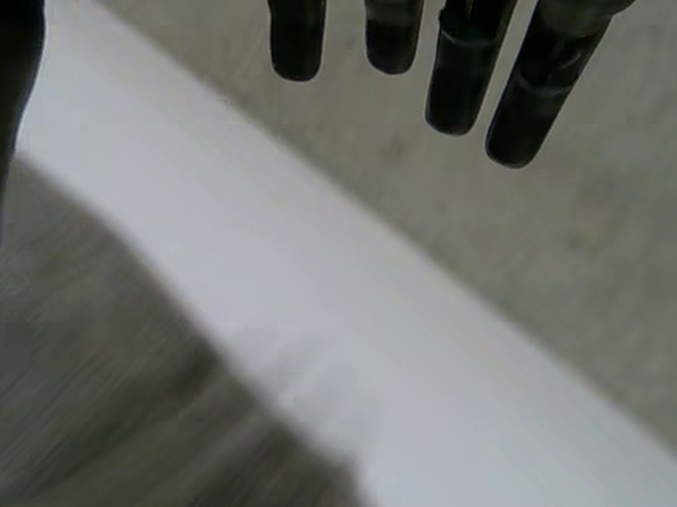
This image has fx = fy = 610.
- What's the depth of pixel (244, 168) in this frame?
- approximately 58.9 cm
- Can you tell how far pixel (494, 200) is from the camera?
- approximately 65.3 cm
- Using depth, how far is pixel (607, 67) from pixel (235, 24)?
- approximately 39.4 cm
- Find the depth of pixel (646, 132).
- approximately 59.5 cm
